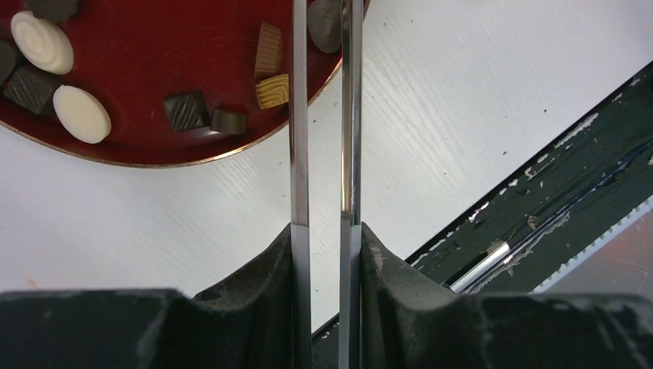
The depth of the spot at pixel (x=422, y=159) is 285mm.
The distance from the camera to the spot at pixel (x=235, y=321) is 45mm.
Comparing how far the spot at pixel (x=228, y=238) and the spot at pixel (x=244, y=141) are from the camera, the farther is the spot at pixel (x=228, y=238).
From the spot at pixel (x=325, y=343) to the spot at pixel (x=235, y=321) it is 307mm.
